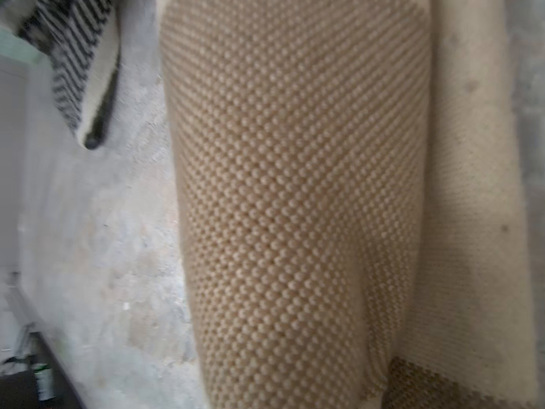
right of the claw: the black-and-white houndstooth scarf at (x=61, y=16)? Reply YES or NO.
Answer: NO
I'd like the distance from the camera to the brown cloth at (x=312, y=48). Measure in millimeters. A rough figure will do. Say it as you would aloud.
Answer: sixty-seven millimetres
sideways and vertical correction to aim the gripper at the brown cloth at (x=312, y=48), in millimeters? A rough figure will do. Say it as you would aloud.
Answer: one millimetre to the right, ninety-six millimetres up
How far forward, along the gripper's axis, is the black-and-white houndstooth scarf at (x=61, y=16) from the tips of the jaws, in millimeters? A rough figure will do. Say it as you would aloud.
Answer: two hundred fifty-one millimetres
